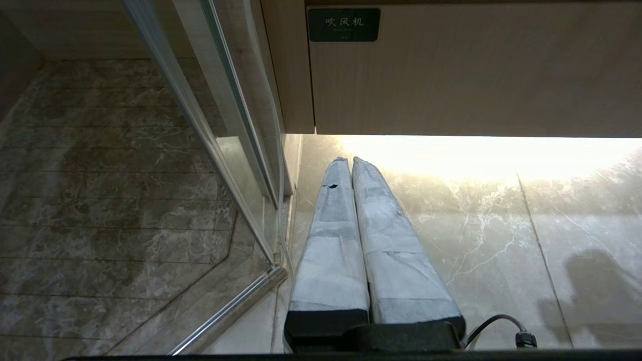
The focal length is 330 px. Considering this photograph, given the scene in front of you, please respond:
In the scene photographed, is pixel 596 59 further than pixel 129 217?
No

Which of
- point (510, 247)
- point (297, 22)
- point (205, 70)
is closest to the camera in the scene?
point (205, 70)

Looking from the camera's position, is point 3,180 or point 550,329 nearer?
point 550,329

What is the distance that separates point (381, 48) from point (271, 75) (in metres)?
0.165

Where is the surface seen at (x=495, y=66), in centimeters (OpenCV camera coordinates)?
(26.0, -17.9, 48.1)

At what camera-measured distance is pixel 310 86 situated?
1.721 feet

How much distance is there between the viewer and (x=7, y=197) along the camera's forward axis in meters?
0.748

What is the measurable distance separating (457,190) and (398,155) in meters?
0.161

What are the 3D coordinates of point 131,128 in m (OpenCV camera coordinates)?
(-0.501, -0.155, 0.853)

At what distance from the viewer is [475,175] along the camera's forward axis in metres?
0.765

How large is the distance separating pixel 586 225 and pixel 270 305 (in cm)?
68.3

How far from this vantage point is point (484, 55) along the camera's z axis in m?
0.467

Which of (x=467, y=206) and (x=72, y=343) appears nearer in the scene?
(x=72, y=343)

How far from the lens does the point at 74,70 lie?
3.211 ft

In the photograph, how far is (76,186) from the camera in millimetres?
761

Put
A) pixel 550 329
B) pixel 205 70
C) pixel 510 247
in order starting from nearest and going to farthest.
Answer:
pixel 205 70, pixel 550 329, pixel 510 247

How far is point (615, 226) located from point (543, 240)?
0.535 ft

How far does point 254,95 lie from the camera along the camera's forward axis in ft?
1.553

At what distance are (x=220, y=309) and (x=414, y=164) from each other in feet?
1.756

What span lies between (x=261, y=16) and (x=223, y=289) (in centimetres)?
48.3

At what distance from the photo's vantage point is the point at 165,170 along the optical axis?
782 millimetres

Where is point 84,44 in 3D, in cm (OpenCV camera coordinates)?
(-70.7, -42.4, 95.8)

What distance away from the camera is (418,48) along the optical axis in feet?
1.517
